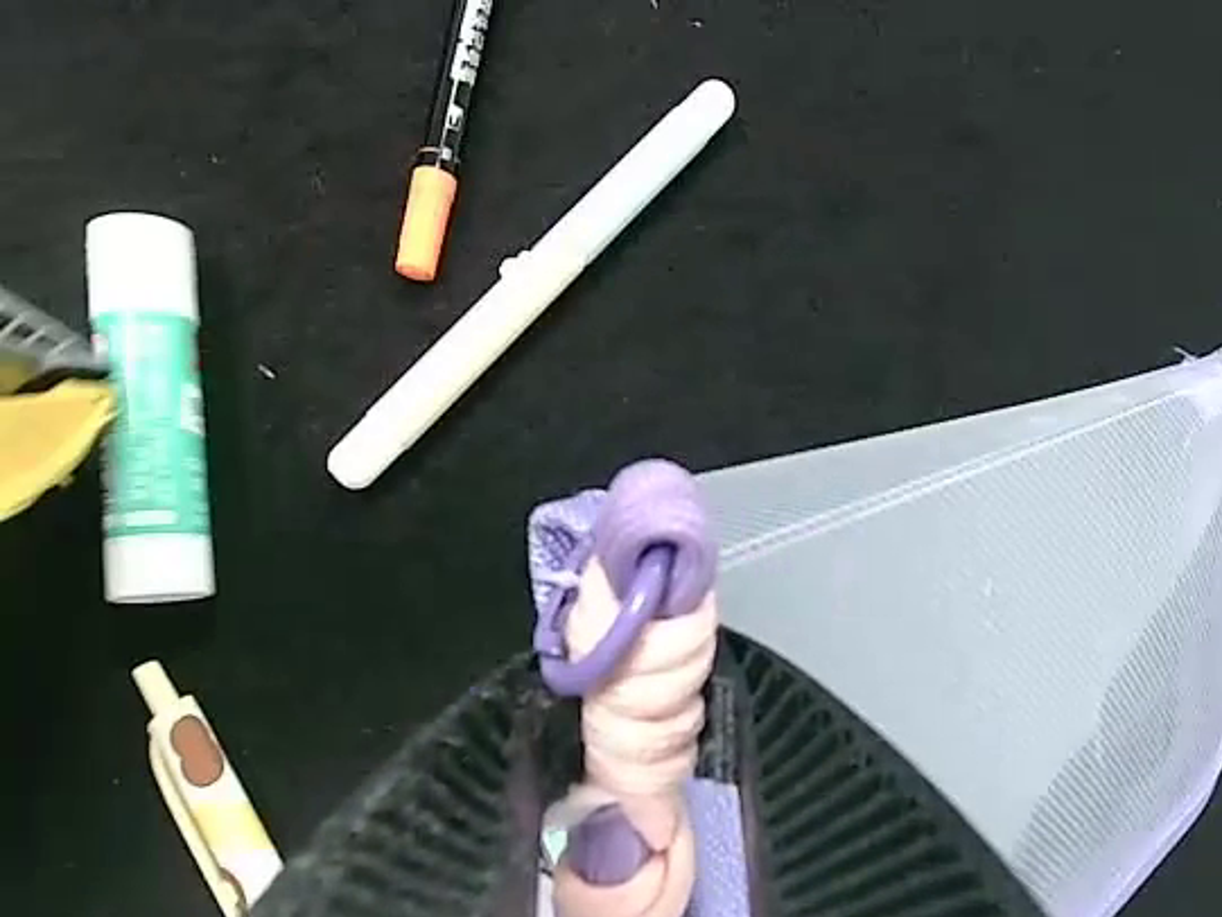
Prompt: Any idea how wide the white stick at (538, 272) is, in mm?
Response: Approximately 15 mm.

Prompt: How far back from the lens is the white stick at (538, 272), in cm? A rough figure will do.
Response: Its depth is about 26 cm.

